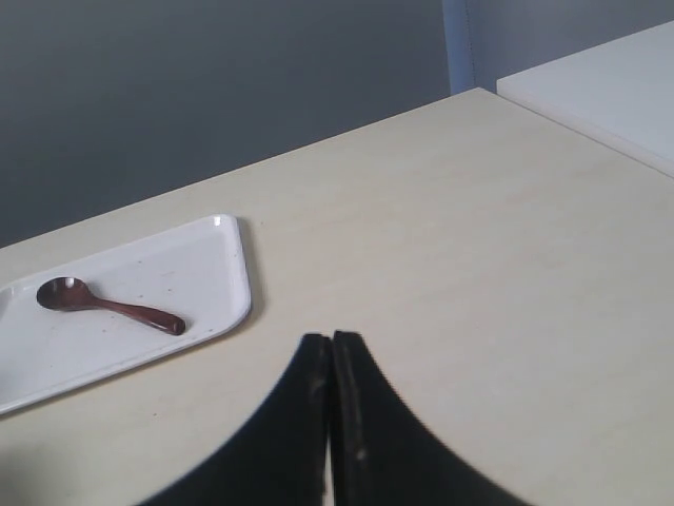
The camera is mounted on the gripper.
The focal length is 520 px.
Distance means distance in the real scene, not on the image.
* **straight-line distance the spot at pixel (162, 152) to the spot at pixel (115, 374):** 535 mm
* **the spot at pixel (379, 423) observed depth:** 79 mm
* **depth at the spot at pixel (233, 320):** 411 mm
* **the spot at pixel (115, 374) to the spot at pixel (583, 387) depth separation:** 101 mm
* **measured depth of the spot at pixel (666, 291):** 347 mm
* **direct distance the spot at pixel (583, 387)–the spot at pixel (241, 53):** 713 mm
* **the spot at pixel (241, 53) distance from lens:** 833 mm
